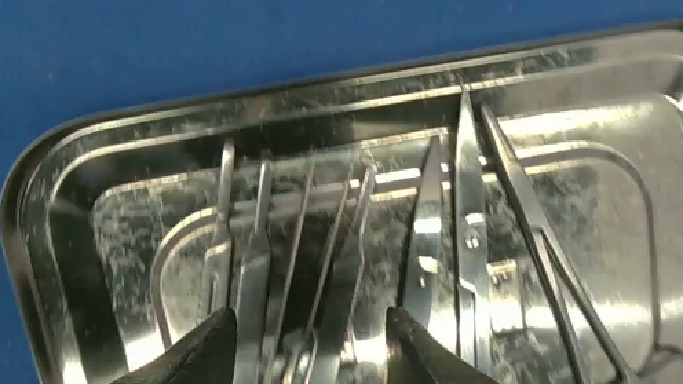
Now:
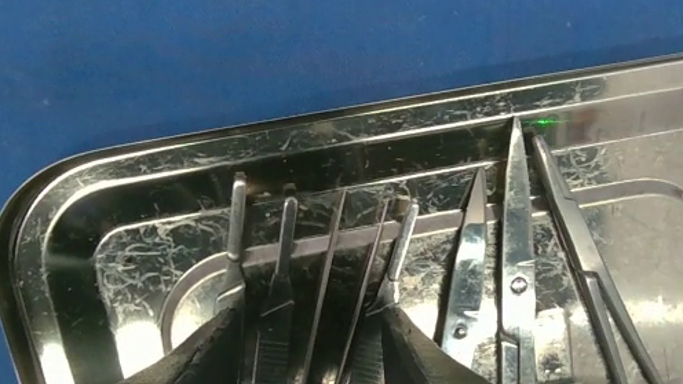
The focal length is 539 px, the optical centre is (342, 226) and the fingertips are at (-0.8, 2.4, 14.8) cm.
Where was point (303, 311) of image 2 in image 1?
[278, 263]
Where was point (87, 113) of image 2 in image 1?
[87, 85]
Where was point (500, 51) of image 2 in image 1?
[450, 30]
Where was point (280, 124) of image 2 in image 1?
[257, 94]
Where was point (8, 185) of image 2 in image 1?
[16, 148]
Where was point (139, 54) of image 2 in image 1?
[133, 33]
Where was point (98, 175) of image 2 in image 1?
[96, 140]
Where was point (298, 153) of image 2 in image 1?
[272, 121]
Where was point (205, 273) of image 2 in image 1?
[192, 228]
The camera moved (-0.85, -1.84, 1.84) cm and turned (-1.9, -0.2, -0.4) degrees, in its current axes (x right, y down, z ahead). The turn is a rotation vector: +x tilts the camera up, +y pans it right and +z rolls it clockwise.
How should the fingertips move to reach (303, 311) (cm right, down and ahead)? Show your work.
In image 1: (278, 263)
Lens distortion: small
Without the rotation = (278, 263) rotated by (1.9, 0.2, 0.4) degrees = (280, 245)
Disparity in y = 245 - 311 = -66 px
Pixels from centre = 245 - 226 = 19 px
Depth = (focal length * move down - pixels from centre * move ahead) / disparity = (539 * (-1.84) - 19 * 1.84) / (-66) = (-991.76 - 34.96) / (-66) = -1026.72 / (-66) = 15.6 cm
Right of the camera = (x - centre x) * depth / focal length = (303 - 342) * 15.6 / 539 = -1.1 cm
Down from the camera = (y - centre y) * depth / focal length = (311 - 226) * 15.6 / 539 = 2.5 cm
Offset = (right, down, depth) - fingertips = (-1.1, 2.5, 15.6) - (-0.8, 2.4, 14.8) = (-0.3, 0.1, 0.8) cm
Between the fingers? maybe
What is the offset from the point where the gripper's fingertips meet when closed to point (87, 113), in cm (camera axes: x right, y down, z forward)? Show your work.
In image 1: (87, 85)
Lens distortion: small
Without the rotation = (87, 85) rotated by (1.9, 0.2, 0.4) degrees = (88, 64)
Disparity in y = 64 - 113 = -49 px
Pixels from centre = 64 - 226 = -162 px
Depth = (focal length * move down - pixels from centre * move ahead) / disparity = (539 * (-1.84) - (-162) * 1.84) / (-49) = (-991.76 - (-298.08)) / (-49) = -693.68 / (-49) = 14.2 cm
Right of the camera = (x - centre x) * depth / focal length = (87 - 342) * 14.2 / 539 = -6.7 cm
Down from the camera = (y - centre y) * depth / focal length = (113 - 226) * 14.2 / 539 = -3.0 cm
Offset = (right, down, depth) - fingertips = (-6.7, -3.0, 14.2) - (-0.8, 2.4, 14.8) = (-5.9, -5.4, -0.6) cm
Between the fingers? no
